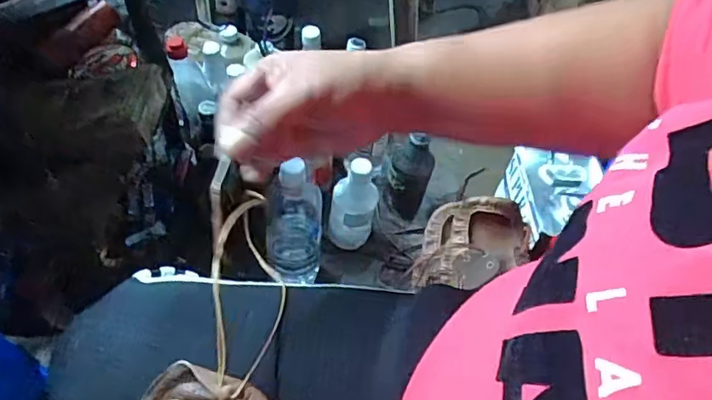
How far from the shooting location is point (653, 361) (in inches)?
6.03

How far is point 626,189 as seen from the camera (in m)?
0.201

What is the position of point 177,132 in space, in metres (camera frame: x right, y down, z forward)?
(-0.288, -0.109, 0.890)

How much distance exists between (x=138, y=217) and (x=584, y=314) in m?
0.723

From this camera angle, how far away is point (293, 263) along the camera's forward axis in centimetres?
81.0

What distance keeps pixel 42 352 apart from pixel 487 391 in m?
0.725

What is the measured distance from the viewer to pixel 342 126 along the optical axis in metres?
0.352

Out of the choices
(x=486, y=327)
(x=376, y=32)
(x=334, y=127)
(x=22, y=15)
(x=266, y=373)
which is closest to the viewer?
(x=486, y=327)

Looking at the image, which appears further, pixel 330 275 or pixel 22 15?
pixel 330 275

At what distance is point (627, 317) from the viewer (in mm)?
165

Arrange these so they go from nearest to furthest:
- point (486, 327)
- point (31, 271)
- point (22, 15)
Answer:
point (486, 327)
point (22, 15)
point (31, 271)

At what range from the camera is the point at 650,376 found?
0.152 meters

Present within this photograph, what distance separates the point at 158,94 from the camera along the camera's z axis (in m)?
0.625

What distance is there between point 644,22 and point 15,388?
69.9 centimetres

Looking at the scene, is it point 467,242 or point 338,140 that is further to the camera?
point 467,242

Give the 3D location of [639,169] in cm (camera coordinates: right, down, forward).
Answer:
(10.7, -1.1, 20.8)

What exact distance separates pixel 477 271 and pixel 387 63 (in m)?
0.368

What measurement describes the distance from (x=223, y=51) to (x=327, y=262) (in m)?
0.393

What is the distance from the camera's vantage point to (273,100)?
0.330 meters

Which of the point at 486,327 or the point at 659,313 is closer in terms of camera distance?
the point at 659,313

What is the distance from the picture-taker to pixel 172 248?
0.818m

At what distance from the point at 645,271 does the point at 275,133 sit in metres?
0.215

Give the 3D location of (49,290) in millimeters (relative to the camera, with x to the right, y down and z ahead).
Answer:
(-407, 121, 733)
